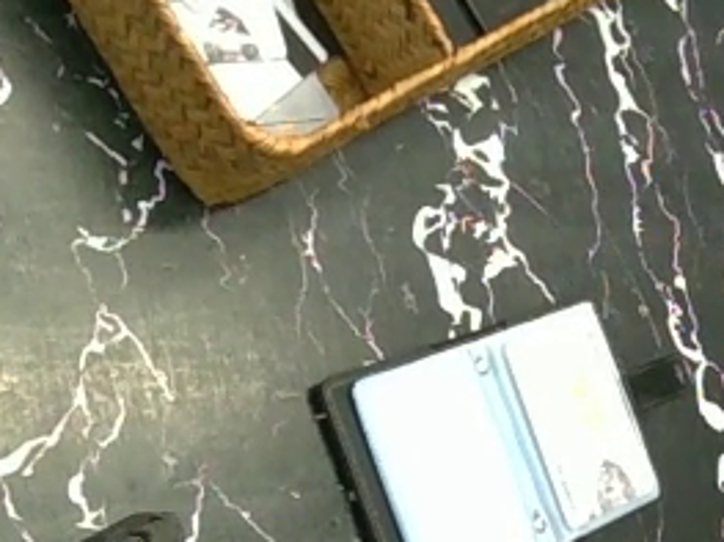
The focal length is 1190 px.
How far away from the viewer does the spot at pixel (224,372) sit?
Maybe 46.0 centimetres.
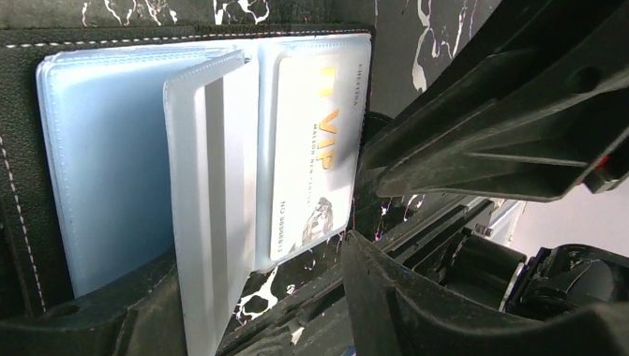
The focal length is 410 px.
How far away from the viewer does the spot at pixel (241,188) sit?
Maybe 14.0 centimetres.
